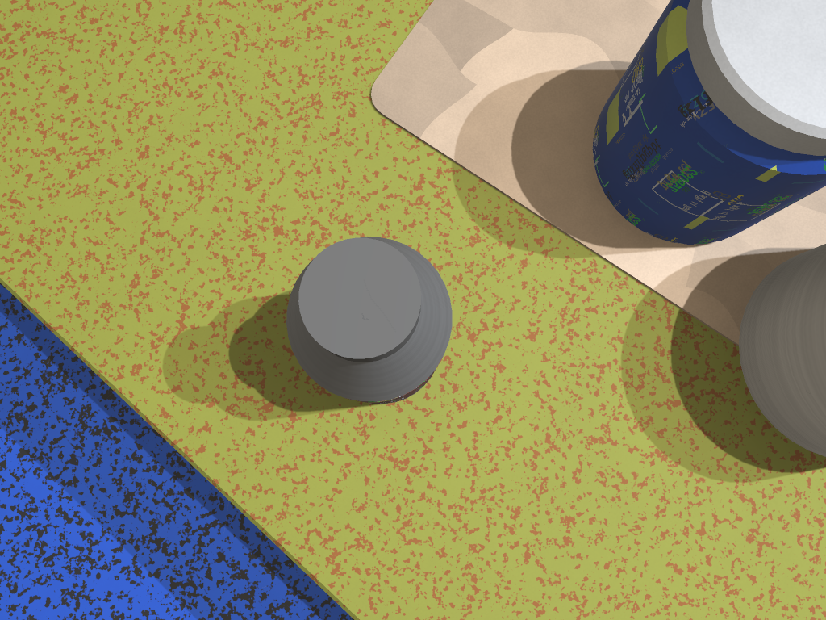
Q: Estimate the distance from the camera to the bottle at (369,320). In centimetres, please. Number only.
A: 16.8
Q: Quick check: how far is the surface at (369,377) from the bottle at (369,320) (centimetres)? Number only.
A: 2.7
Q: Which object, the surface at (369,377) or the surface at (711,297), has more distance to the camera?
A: surface at (711,297)
